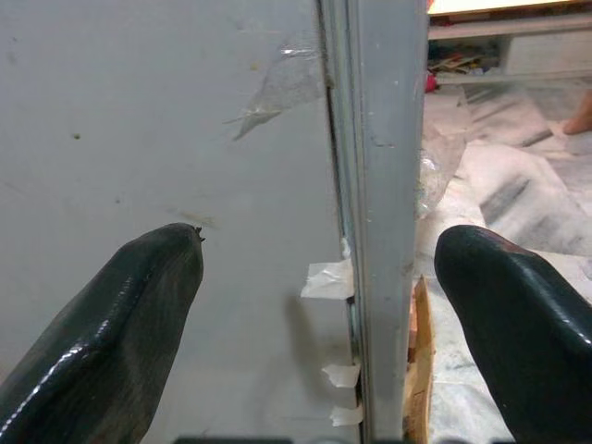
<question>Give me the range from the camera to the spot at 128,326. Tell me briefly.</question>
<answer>Roughly 2.4 inches.</answer>
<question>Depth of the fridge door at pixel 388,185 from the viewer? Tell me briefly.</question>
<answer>It's roughly 7.7 inches from the lens.</answer>
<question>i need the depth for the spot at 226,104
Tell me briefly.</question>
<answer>Maybe 6.8 inches.</answer>
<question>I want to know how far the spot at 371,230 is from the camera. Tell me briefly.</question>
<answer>8.5 inches from the camera.</answer>
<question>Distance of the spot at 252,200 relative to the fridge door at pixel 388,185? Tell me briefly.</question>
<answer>Roughly 2.9 inches in a straight line.</answer>
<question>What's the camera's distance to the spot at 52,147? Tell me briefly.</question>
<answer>Around 8.0 inches.</answer>
